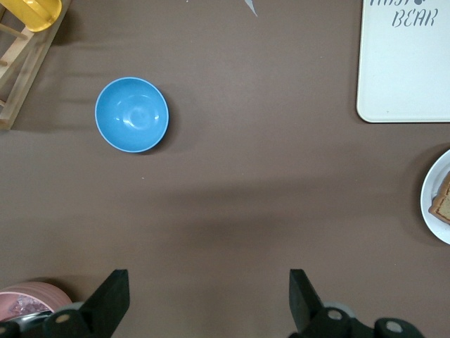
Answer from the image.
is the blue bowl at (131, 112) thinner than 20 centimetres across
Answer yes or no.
Yes
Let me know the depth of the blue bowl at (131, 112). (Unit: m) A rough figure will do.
That's 0.52 metres.
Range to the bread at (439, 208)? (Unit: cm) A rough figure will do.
That's 52 centimetres.
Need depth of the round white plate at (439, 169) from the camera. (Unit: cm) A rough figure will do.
Estimated at 53 centimetres.
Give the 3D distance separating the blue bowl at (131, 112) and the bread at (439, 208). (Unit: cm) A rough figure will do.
I get 62 centimetres.
